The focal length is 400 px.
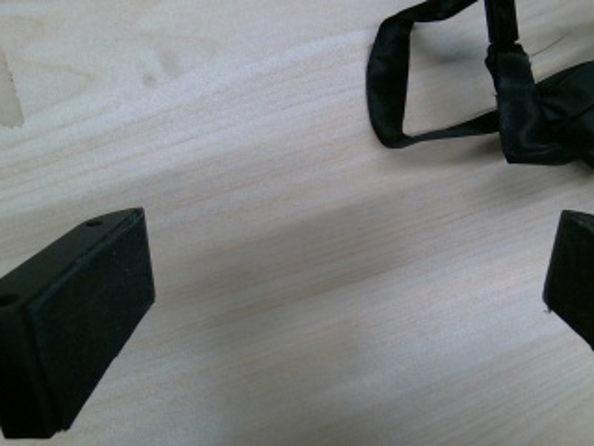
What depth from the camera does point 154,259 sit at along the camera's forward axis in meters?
0.128

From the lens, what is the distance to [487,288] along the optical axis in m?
0.137

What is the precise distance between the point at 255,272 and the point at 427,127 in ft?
0.252

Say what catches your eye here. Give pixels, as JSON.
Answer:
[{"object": "bow tie", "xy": [578, 103]}]

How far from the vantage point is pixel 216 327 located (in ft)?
0.422

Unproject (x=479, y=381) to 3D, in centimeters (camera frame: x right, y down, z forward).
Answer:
(6.4, 5.6, 13.7)

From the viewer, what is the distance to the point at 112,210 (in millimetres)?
127

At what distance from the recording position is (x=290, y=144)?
133 mm

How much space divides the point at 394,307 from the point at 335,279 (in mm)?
23

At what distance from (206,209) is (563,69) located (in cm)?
13.8

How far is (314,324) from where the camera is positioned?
0.432 ft

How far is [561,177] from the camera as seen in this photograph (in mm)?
143

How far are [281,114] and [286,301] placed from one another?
2.43 inches

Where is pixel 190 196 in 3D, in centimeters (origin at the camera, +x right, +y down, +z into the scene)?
(-3.4, -0.9, 12.9)

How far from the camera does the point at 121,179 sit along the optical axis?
0.127 meters
